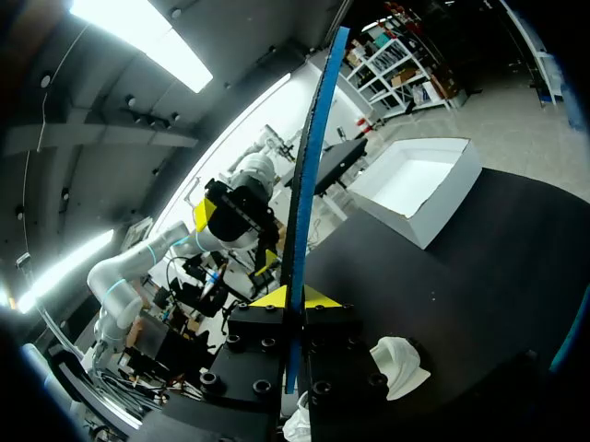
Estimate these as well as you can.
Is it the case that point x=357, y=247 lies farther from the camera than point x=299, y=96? No
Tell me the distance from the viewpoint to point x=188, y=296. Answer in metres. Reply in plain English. It's roughly 2.37m from the lens.
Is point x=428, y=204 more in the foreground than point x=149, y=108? Yes
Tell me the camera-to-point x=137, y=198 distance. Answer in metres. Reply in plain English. Point x=137, y=198 sits about 3.67m away.
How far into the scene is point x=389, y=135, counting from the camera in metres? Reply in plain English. Estimated at 3.29m.
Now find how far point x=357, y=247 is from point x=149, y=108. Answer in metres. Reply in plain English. My estimate is 3.48m.
